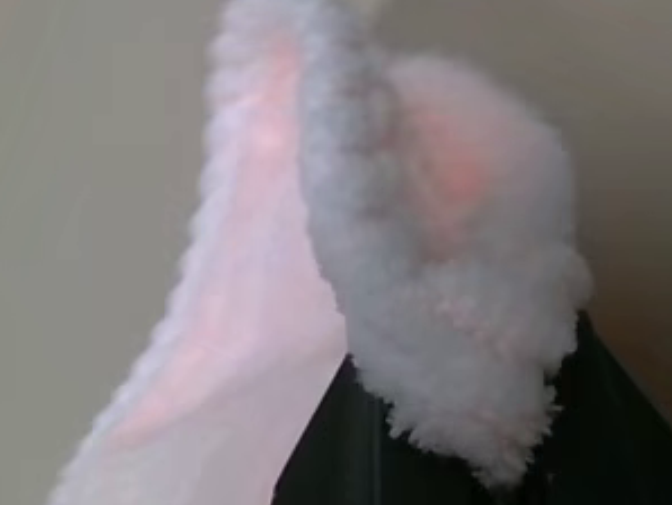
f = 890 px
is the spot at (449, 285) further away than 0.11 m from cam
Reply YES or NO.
NO
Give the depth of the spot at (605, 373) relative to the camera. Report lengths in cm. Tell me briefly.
The distance between the lens and the spot at (605, 373) is 7 cm.
